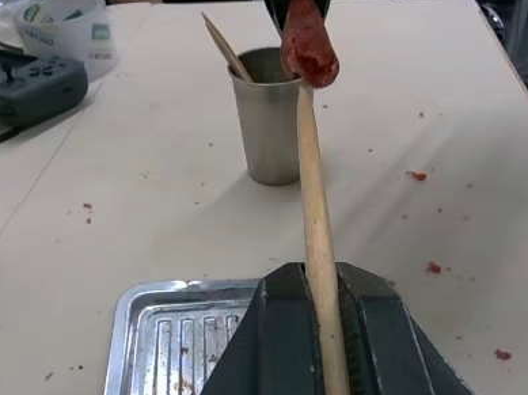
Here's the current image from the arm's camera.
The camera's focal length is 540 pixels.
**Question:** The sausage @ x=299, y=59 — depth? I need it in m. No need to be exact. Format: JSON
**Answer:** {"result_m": 0.16}

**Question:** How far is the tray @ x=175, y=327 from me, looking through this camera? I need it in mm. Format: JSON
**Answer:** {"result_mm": 288}

